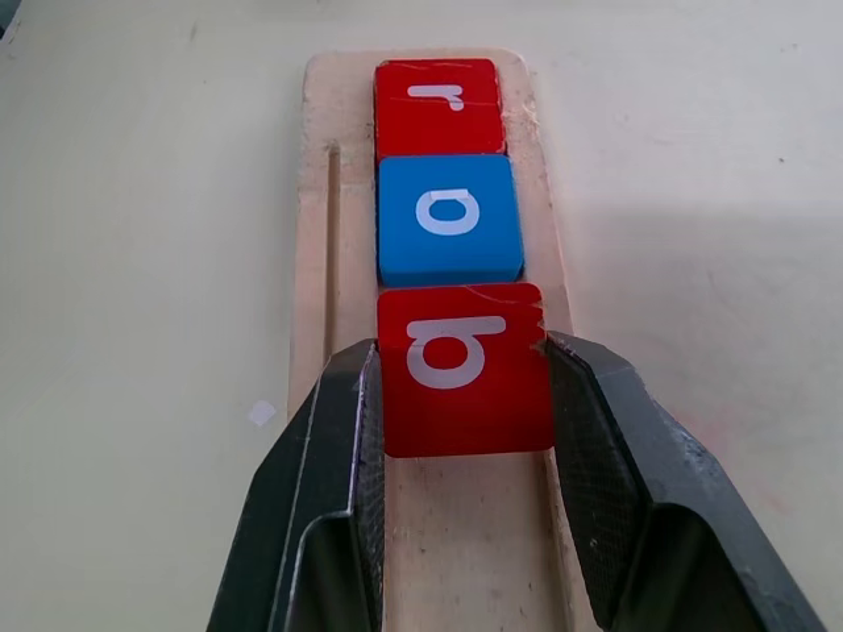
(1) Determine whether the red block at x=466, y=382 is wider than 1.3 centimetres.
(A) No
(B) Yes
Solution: B
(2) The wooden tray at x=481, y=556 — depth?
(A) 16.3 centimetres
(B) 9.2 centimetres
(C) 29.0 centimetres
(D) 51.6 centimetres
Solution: B
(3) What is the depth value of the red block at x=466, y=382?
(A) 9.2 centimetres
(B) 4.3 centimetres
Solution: A
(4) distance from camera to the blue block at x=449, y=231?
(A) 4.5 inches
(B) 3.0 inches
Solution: A
